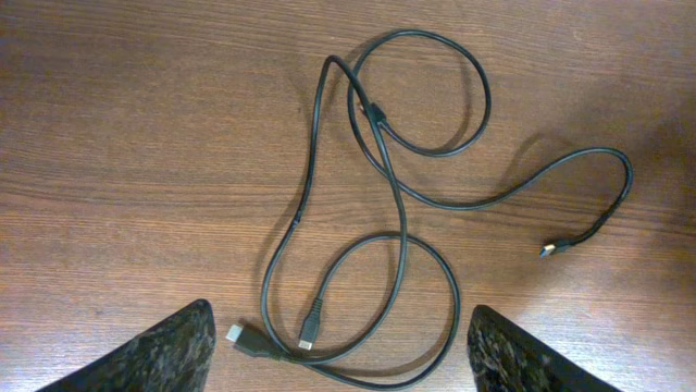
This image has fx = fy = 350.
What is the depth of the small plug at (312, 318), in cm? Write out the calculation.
True span ≈ 4.5 cm
Edges: (305, 348), (318, 299)
Span in the image = sqrt((318 - 305)^2 + (348 - 299)^2) = 51 px
Depth = focal length * true span / span in the image = 350 * 4.5 / 51 = 30.9 cm
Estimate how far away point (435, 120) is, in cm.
37.1
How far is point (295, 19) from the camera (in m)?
0.372
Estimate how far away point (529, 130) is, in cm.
37.9
